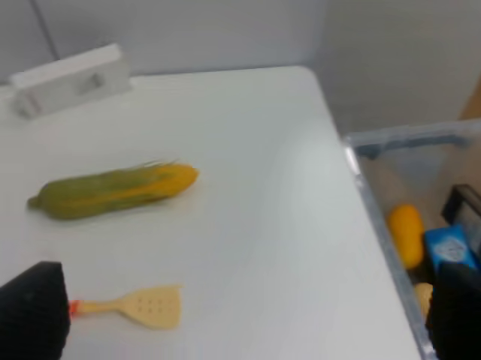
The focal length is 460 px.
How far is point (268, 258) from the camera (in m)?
0.549
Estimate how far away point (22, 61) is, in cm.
66.3
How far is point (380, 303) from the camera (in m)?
0.522
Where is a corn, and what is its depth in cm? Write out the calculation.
Position in the image: (113, 189)
Opposite edges: (29, 206), (197, 176)
Apparent size = sqrt((197 - 29)^2 + (206 - 176)^2) = 171 px
Actual size ≈ 20.8 cm
Distance from the camera = focal length * actual size / apparent size = 460 * 20.8 / 171 = 56.0 cm
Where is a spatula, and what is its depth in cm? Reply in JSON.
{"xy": [139, 306], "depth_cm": 50.1}
